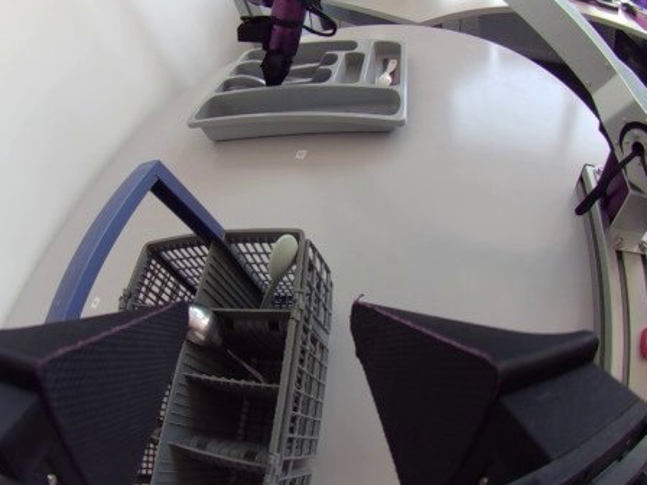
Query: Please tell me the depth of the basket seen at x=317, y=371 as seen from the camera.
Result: It's about 22.8 cm away.
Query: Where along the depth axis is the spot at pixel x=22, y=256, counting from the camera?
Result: Looks like 45.4 cm.
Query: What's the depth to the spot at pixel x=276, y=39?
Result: 44.6 cm.
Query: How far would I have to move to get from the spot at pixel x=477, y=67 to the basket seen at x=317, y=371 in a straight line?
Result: About 58.8 cm, straight-line.
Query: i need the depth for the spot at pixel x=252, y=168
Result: That's 47.4 cm.
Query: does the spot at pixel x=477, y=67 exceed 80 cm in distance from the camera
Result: no
